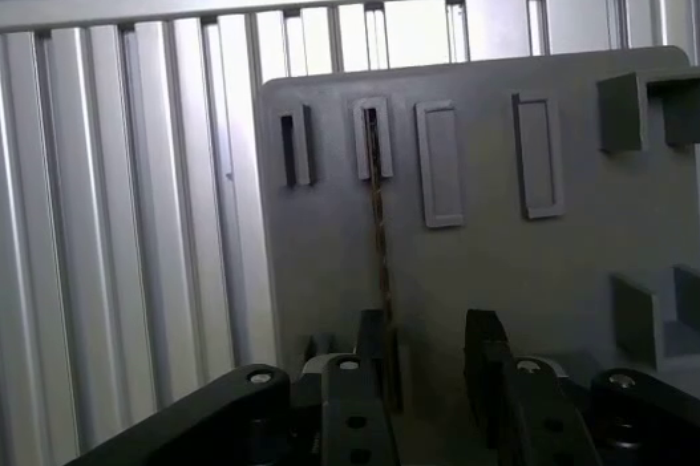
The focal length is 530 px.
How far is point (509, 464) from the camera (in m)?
0.097
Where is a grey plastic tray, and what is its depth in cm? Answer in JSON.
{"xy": [513, 218], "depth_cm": 25.0}
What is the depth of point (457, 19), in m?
0.257
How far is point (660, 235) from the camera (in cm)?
25.3
